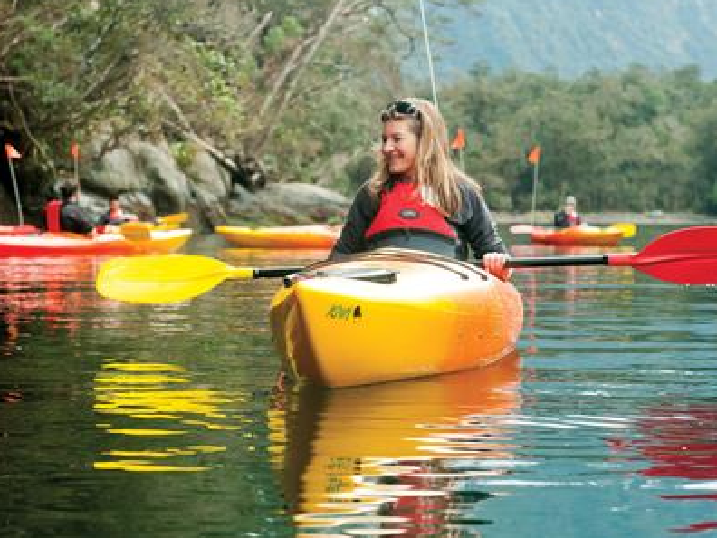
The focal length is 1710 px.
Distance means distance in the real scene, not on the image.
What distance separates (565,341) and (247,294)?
5026mm

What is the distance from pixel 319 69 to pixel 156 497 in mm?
48737

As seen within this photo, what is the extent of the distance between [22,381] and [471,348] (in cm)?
204

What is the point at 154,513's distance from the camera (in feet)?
13.8

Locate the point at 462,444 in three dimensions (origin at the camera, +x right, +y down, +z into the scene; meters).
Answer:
(0.33, 0.56, 5.44)

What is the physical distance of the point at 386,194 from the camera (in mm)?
7784

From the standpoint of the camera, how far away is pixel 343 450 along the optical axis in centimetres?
536

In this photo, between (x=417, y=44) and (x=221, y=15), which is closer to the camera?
(x=221, y=15)

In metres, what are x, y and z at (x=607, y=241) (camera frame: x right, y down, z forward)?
(4.18, -0.46, 28.87)

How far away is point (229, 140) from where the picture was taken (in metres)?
41.5

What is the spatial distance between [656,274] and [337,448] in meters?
3.26

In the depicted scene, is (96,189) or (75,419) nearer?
(75,419)

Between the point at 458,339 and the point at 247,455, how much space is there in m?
2.53

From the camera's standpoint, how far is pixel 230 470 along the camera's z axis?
16.1 ft

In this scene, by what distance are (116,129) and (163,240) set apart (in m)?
11.5

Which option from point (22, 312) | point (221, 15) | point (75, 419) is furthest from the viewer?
point (221, 15)

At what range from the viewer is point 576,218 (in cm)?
2951

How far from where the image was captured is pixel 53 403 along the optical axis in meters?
6.52

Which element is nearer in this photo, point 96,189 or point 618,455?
point 618,455

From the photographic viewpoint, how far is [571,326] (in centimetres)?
1064

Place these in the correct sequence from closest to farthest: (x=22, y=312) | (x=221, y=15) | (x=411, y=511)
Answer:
1. (x=411, y=511)
2. (x=22, y=312)
3. (x=221, y=15)

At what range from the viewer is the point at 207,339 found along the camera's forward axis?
9.52m

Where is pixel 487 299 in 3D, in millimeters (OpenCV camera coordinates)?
(594, 141, 7865)
